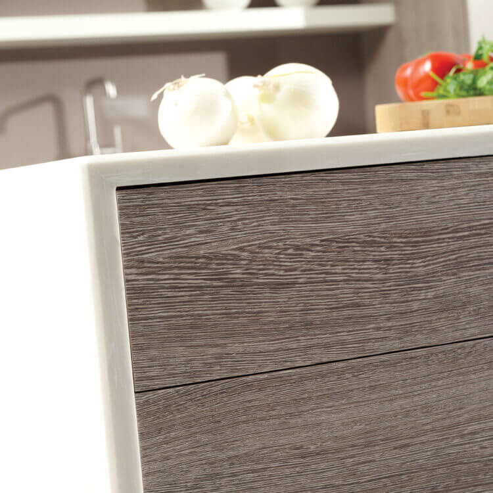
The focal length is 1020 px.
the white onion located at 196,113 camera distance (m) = 0.98
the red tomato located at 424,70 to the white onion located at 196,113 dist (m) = 0.38
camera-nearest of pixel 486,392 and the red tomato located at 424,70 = pixel 486,392
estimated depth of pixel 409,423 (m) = 0.99
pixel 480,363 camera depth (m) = 1.01
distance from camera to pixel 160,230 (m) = 0.89
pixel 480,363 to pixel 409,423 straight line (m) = 0.09
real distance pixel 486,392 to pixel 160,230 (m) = 0.37
